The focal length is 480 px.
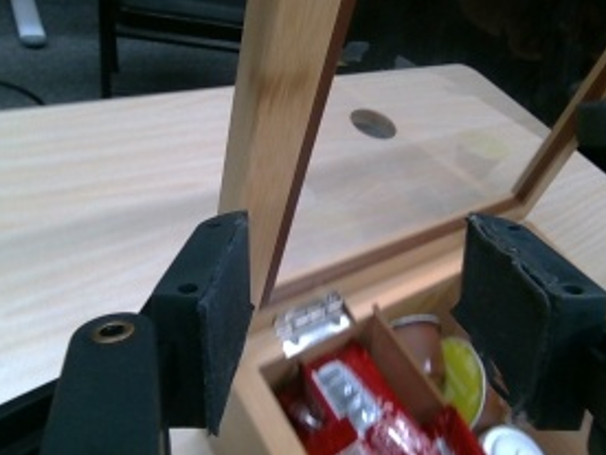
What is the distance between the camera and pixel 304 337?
0.213m

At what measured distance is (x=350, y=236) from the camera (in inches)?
8.60

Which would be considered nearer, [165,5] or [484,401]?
[484,401]

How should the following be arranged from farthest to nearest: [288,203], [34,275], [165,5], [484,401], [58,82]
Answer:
1. [58,82]
2. [165,5]
3. [34,275]
4. [484,401]
5. [288,203]

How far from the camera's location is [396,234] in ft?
0.785

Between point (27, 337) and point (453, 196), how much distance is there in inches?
9.43

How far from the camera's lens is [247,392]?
188 mm

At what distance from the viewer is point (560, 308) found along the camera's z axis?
70 millimetres

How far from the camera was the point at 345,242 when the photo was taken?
8.63 inches

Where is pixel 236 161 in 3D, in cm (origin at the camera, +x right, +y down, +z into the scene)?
(-1.9, -1.9, 14.0)

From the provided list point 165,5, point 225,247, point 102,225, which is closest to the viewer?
point 225,247

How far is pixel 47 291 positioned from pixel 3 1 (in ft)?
5.677

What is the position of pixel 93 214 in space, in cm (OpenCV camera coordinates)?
(-13.8, -0.9, 31.9)

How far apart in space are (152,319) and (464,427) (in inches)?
6.50

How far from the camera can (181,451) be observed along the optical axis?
23.6 cm

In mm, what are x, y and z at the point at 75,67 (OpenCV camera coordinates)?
(-683, -483, 1449)

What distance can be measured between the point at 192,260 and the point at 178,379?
20mm

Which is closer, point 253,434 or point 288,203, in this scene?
point 288,203

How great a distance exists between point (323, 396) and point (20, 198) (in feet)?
0.778

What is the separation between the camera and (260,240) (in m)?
0.160

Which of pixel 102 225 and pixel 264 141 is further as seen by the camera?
pixel 102 225

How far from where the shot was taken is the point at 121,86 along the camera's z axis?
4.742ft

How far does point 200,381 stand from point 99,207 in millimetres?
276
